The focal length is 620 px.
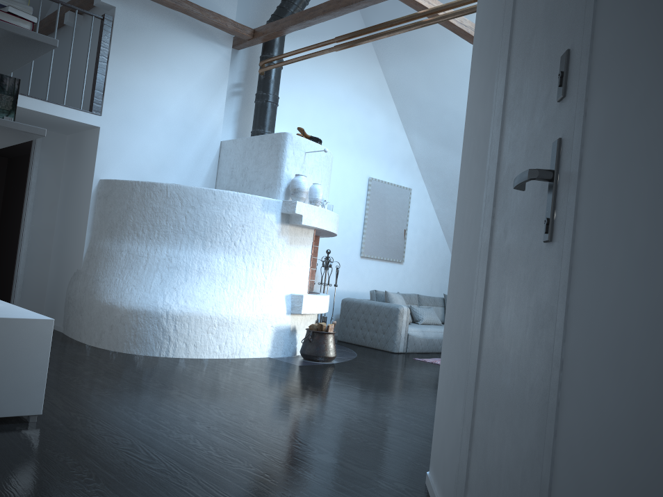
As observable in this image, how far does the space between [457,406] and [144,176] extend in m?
5.18

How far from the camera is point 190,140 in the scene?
694cm

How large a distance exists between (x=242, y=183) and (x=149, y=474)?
4630 mm

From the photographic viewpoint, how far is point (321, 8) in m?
6.27

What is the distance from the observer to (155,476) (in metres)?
2.46

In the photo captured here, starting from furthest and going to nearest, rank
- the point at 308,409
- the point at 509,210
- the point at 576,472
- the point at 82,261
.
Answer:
1. the point at 82,261
2. the point at 308,409
3. the point at 509,210
4. the point at 576,472

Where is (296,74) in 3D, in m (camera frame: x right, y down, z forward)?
(-0.46, -2.31, 8.17)

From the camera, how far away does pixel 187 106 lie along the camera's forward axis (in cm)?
691

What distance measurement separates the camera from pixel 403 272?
9809 mm

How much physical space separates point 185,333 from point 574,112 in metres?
4.81

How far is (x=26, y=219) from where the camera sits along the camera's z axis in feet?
21.8

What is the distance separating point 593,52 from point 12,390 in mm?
2890

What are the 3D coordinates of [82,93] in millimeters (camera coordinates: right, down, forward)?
(-2477, -1541, 6156)

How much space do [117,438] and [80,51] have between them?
538 centimetres

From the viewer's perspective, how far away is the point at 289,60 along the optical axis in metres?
6.77

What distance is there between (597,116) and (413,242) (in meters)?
8.90

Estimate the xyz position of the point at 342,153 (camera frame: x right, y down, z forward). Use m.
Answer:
(0.16, -1.35, 8.80)

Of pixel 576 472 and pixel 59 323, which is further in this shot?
pixel 59 323

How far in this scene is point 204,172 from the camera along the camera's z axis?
7085 millimetres

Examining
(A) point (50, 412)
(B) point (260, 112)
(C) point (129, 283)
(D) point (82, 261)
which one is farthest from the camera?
(B) point (260, 112)

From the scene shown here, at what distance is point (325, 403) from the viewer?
13.9ft

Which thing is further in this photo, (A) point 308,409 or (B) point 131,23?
(B) point 131,23

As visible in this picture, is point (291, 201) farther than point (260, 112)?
No
